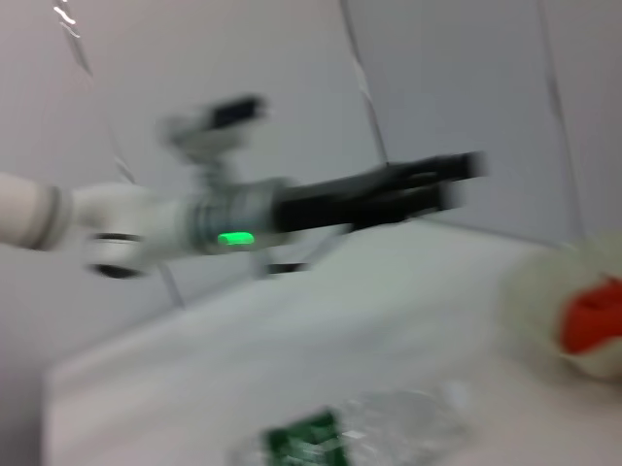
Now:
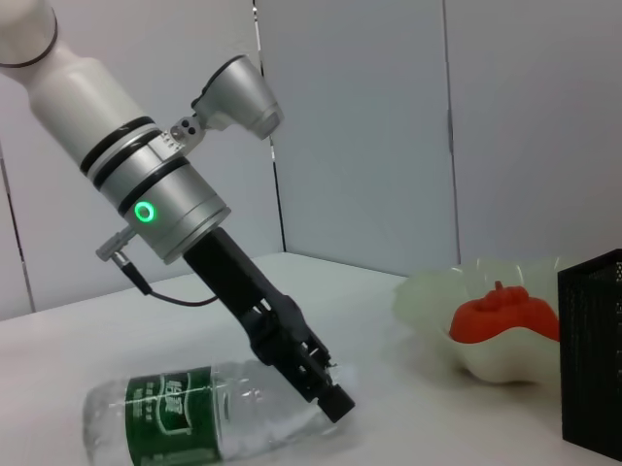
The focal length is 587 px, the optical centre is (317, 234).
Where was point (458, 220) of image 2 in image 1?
[567, 183]
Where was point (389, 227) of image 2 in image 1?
[495, 190]
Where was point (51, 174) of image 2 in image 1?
[170, 186]
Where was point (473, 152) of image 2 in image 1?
[574, 113]
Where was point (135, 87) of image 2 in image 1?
[227, 87]
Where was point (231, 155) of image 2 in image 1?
[328, 131]
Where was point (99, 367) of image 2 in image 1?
[239, 371]
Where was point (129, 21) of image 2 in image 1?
[209, 24]
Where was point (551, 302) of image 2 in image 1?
out of view
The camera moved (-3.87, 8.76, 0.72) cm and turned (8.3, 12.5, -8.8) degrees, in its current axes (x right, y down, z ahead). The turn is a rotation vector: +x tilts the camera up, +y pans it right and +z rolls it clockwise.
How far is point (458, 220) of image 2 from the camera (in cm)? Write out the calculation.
Same point in image 1: (567, 183)
Lens distortion: small
With the camera's turn undone = (567, 183) rotated by (-8.3, -12.5, 8.8) degrees = (425, 296)
Disparity in y = 296 - 220 = 76 px
Pixels from centre = 296 - 234 = 62 px
Depth = (focal length * move down - pixels from centre * move ahead) / disparity = (587 * 8.76 - 62 * 0.72) / 76 = (5142.12 - 44.64) / 76 = 5097.48 / 76 = 67.1 cm
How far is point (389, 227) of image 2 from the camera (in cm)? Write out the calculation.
Same point in image 1: (495, 190)
Lens distortion: small
With the camera's turn undone = (495, 190) rotated by (-8.3, -12.5, 8.8) degrees = (360, 292)
Disparity in y = 292 - 227 = 65 px
Pixels from centre = 292 - 234 = 58 px
Depth = (focal length * move down - pixels from centre * move ahead) / disparity = (587 * 8.76 - 58 * 0.72) / 65 = (5142.12 - 41.76) / 65 = 5100.36 / 65 = 78.5 cm
